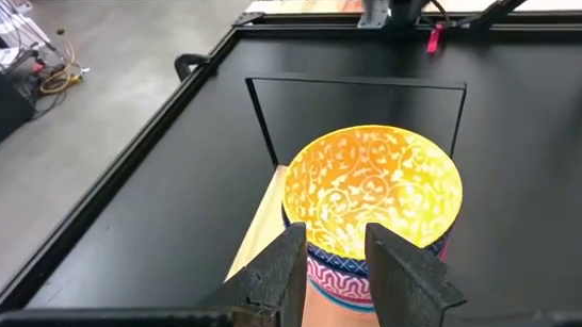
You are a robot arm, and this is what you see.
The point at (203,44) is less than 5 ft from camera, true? No.
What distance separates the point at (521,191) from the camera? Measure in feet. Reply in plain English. 1.3 ft or so.
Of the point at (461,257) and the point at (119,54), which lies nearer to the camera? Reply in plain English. Looks like the point at (461,257).
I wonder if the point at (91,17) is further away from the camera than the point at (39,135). Yes.
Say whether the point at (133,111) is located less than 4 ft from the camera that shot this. No.
